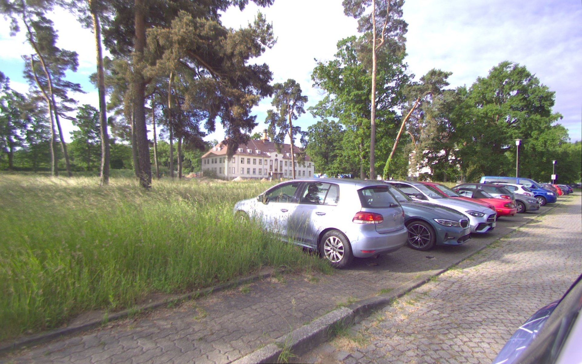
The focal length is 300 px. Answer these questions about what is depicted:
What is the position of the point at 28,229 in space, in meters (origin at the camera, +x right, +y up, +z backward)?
(-2.65, -0.50, -3.09)

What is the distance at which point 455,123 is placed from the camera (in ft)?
194

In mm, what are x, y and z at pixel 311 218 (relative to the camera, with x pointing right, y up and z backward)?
(433, -704, -5448)

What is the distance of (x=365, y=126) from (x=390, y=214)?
4769 cm

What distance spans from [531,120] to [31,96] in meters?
93.0

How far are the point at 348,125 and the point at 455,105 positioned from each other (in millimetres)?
22431

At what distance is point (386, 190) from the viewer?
569cm

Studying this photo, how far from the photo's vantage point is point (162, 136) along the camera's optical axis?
12145 mm

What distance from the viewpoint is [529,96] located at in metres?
65.8

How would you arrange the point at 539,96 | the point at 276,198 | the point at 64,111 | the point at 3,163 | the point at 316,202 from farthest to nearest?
the point at 3,163, the point at 539,96, the point at 64,111, the point at 276,198, the point at 316,202

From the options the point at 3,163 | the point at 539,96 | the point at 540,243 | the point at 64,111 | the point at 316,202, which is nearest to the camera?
the point at 316,202

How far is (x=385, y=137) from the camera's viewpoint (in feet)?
175

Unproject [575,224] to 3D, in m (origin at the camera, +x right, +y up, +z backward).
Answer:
(10.42, -1.59, -10.88)

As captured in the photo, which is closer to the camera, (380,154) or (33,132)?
(380,154)

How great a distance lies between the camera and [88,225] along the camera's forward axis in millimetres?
3704

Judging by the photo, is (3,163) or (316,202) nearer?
(316,202)

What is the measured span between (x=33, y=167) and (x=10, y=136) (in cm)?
903

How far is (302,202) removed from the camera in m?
5.68

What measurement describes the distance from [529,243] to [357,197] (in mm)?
5592

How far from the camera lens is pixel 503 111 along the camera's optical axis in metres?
65.5

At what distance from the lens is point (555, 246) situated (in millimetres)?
7104

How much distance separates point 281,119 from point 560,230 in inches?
2285

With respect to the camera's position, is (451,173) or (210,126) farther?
(451,173)
